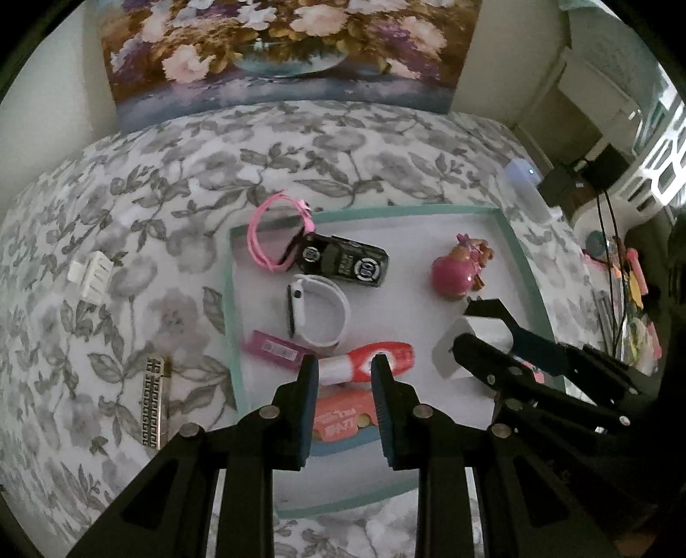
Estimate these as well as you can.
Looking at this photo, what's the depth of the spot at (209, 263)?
21.9 cm

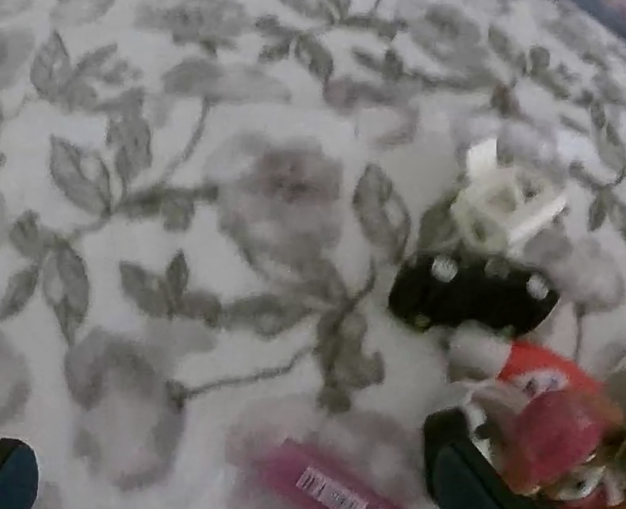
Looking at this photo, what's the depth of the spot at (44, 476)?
15.0 cm

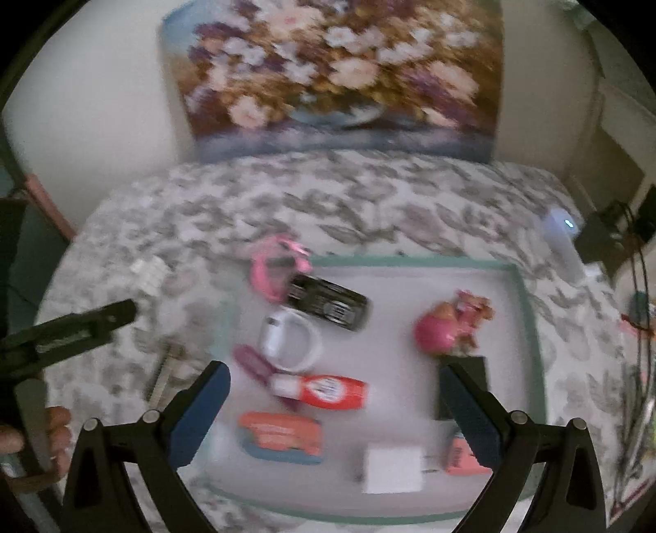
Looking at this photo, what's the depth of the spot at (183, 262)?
30.7 cm

